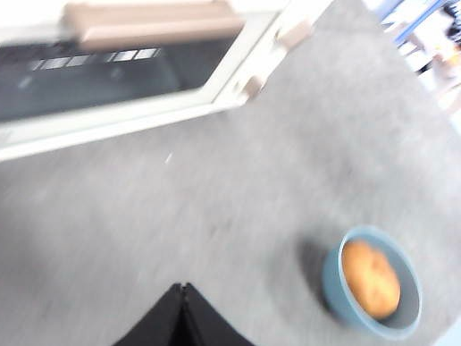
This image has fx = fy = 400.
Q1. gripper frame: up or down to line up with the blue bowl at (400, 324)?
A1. down

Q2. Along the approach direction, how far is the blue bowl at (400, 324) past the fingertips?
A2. 280 millimeters

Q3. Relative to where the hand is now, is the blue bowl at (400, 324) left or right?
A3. right

